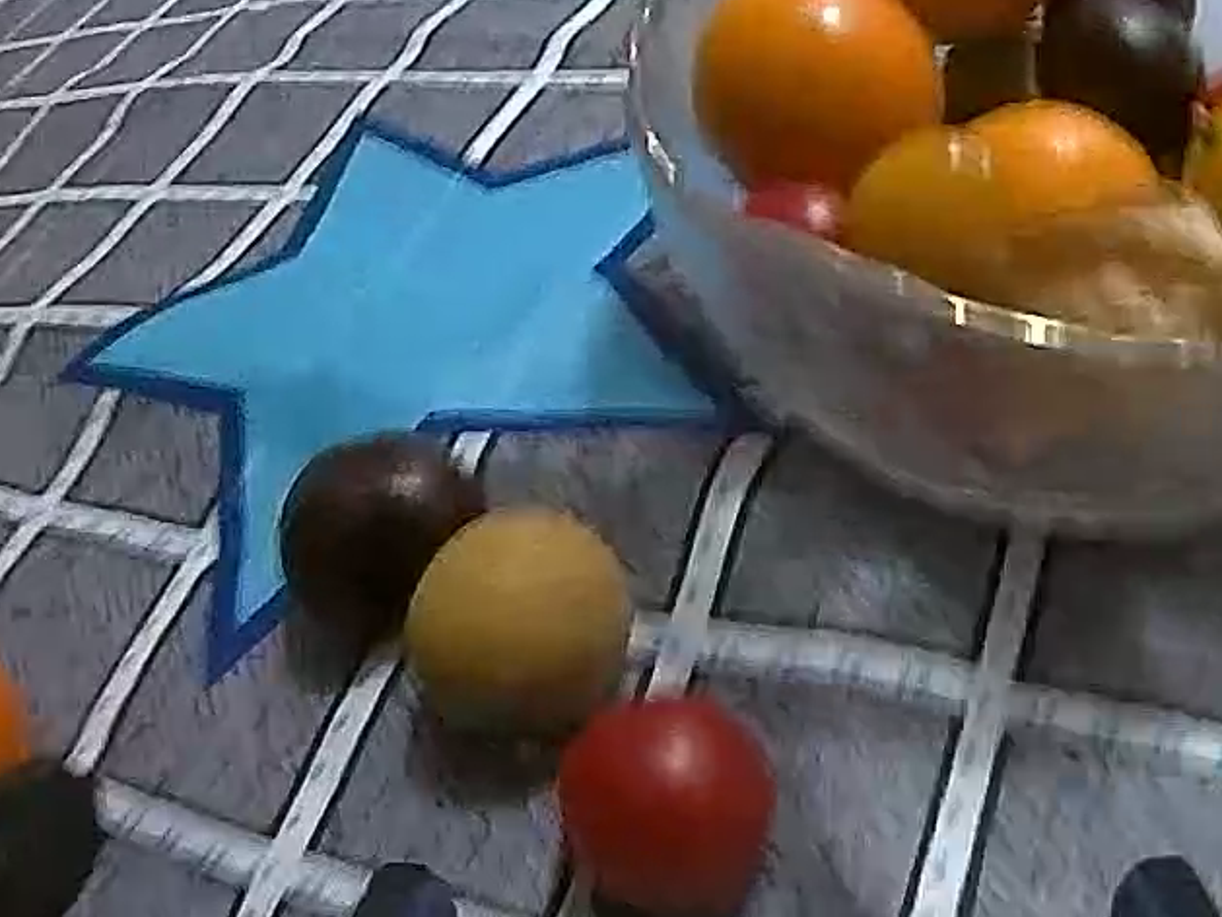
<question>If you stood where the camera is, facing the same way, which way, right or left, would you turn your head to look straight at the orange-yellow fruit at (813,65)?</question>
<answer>Right</answer>
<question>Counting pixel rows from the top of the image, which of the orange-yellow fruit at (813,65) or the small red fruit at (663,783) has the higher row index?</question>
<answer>The small red fruit</answer>
